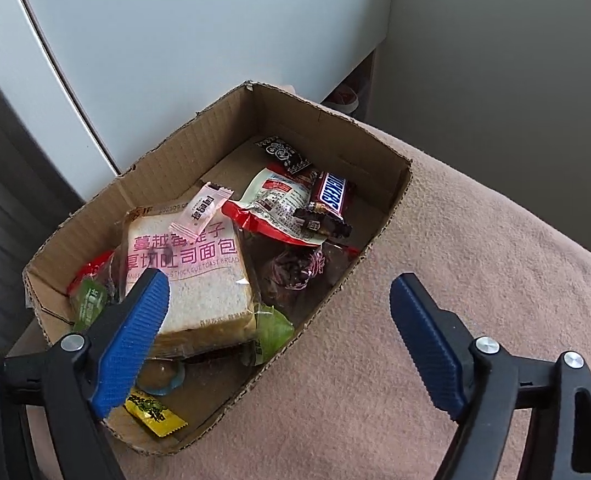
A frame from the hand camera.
Is the separation between the Snickers near column 333, row 189 and the camera under 400 mm? (Y/N)
Answer: Y.
Q: distance between the Snickers near column 333, row 189 and the yellow packet near column 155, row 412? Report lengths in millimetres. Leave out the unit.
Answer: 200
I'm trying to tell which is farther from the camera, the red-and-white pouch near column 275, row 203 or the bread near column 187, row 278.
Answer: red-and-white pouch
